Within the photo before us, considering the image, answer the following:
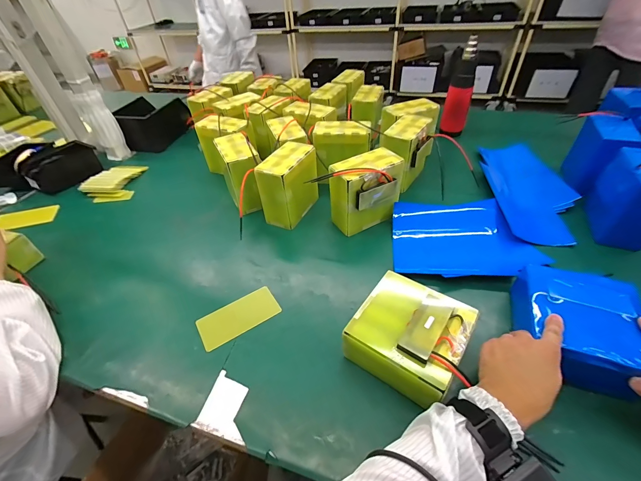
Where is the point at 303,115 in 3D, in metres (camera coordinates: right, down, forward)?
(-0.046, -0.341, 0.814)

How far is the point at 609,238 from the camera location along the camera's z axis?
73.2 centimetres

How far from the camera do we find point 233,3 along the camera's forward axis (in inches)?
55.75

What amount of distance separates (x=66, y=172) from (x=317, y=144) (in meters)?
0.705

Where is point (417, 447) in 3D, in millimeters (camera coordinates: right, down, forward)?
(101, 214, 311)

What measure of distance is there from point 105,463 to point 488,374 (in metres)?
0.868

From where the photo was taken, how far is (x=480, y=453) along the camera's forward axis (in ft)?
0.981

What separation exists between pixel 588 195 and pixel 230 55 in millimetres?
1703

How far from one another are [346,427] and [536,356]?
0.801ft

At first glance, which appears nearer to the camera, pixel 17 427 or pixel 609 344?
pixel 609 344

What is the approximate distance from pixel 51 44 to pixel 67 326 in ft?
2.411

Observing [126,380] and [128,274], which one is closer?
[126,380]

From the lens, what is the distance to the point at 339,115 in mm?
1007

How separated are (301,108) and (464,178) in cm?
46.9

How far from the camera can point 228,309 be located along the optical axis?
535 mm

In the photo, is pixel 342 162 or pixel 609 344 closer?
pixel 609 344

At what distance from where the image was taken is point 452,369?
0.366 m

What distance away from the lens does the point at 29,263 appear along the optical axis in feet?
2.021

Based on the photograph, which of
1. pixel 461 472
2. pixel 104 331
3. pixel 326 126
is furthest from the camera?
pixel 326 126

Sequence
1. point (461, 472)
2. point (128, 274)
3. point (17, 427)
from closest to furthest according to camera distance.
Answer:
point (461, 472) → point (17, 427) → point (128, 274)

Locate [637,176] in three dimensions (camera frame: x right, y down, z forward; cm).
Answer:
(56.6, -11.5, 53.4)

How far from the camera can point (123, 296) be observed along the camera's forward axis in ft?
1.887

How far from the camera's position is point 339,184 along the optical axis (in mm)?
601
